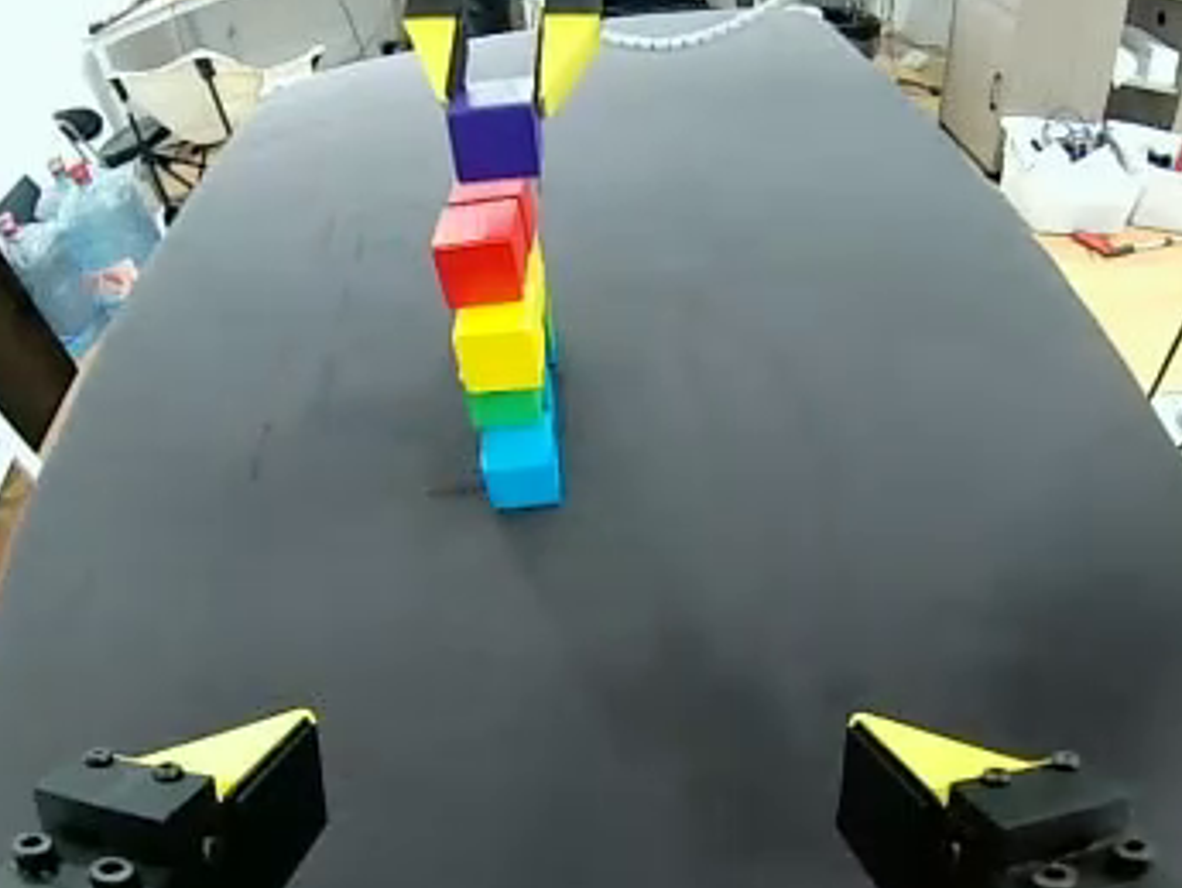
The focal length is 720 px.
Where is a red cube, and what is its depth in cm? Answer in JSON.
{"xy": [481, 248], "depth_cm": 25.2}
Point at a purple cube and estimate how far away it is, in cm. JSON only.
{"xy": [495, 111], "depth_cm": 23.0}
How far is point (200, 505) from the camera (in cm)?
34.5
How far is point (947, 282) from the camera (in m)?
0.391
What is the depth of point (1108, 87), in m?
1.489
